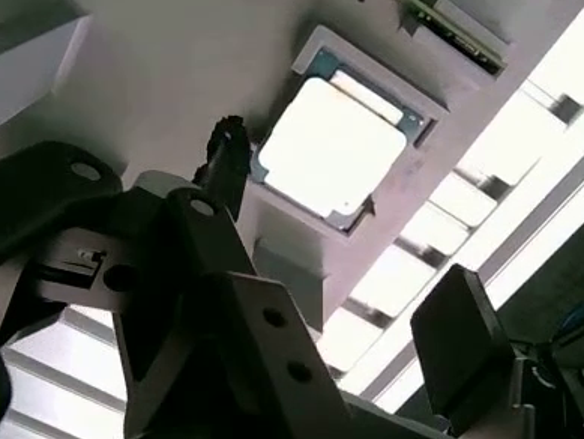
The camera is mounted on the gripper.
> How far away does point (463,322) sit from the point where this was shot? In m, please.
0.139 metres
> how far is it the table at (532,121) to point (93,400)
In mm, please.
248 millimetres
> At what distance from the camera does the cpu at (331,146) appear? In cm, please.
21.5 centimetres
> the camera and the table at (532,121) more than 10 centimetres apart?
yep
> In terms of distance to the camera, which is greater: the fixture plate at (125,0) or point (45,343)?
point (45,343)
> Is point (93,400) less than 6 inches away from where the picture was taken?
nope
